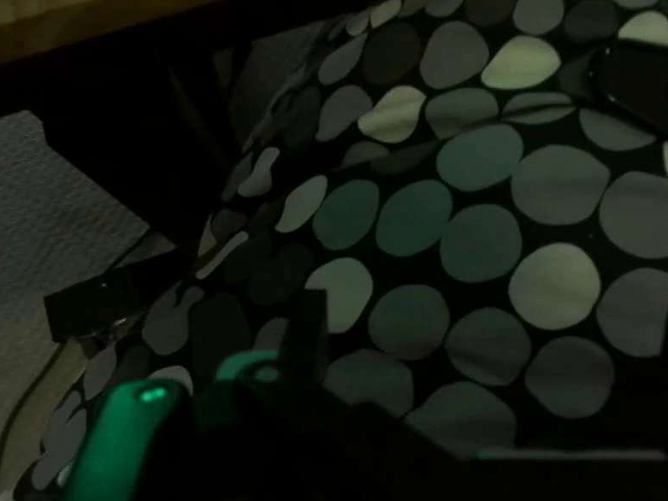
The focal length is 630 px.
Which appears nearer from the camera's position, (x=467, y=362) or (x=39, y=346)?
(x=467, y=362)

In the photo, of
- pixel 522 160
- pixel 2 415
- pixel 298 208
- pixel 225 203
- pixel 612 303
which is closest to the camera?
pixel 612 303

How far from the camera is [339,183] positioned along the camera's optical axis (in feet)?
1.191

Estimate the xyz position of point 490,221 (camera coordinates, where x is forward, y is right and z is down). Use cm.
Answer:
(31.3, 8.0, -1.5)

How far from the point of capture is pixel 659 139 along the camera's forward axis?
0.304m

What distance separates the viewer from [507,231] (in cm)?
30.9

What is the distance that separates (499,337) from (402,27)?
0.207 m

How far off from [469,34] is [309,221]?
144 millimetres

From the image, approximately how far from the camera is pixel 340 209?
35.5 centimetres

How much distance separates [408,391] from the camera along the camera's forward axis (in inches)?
12.00

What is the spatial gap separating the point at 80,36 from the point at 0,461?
3.080 feet

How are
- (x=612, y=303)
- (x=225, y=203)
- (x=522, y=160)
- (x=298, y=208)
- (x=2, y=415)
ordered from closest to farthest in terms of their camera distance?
(x=612, y=303) < (x=522, y=160) < (x=298, y=208) < (x=225, y=203) < (x=2, y=415)

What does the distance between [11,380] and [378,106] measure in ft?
3.316

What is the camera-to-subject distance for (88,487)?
89mm

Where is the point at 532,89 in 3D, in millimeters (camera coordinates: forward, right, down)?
(331, 107, -87)

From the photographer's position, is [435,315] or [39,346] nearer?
[435,315]

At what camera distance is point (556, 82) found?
32.7 cm

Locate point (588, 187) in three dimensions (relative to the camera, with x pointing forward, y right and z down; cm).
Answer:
(30.5, 12.7, -3.1)

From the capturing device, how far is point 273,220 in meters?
0.383

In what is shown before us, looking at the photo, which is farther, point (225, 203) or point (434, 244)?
point (225, 203)

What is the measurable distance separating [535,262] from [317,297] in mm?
183

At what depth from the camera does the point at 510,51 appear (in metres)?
0.347

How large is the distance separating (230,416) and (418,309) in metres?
0.210
